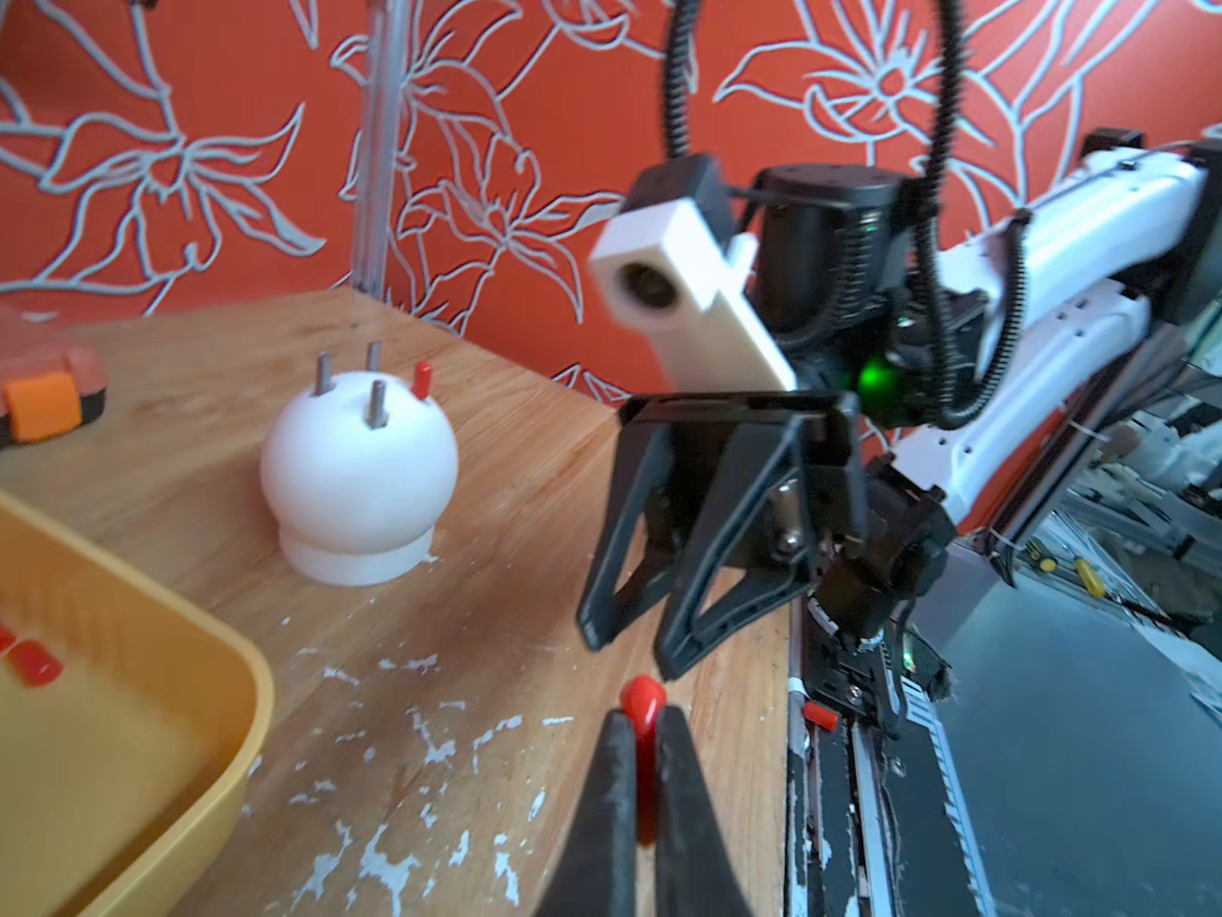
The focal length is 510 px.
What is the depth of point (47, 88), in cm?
45.4
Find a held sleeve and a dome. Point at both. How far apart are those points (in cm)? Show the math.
Held sleeve: at (641, 704), depth ≈ 9.0 cm
Dome: at (357, 468), depth ≈ 31.0 cm
Difference in the image plane ≈ 17.5 cm
Depth difference = 31.0 - 9.0 = 22.0 cm
Straight-line distance = √(difference in the image plane² + depth difference²) = √(17.5² + 22.0²) = 28.1 cm
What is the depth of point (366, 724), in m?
0.278
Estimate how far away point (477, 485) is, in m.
0.486
